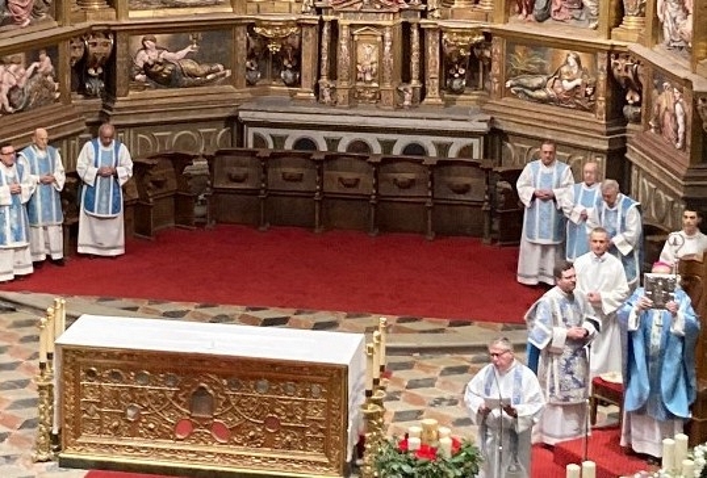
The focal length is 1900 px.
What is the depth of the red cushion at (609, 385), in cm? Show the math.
Edge pixels: (591, 383), (623, 385)
True size ~ 24.4 cm
Apparent size = sqrt((623 - 591)**2 + (385 - 383)**2) = 32 px
Depth = focal length * true size / apparent size = 1900 * 24.4 / 32 = 1448.8 cm
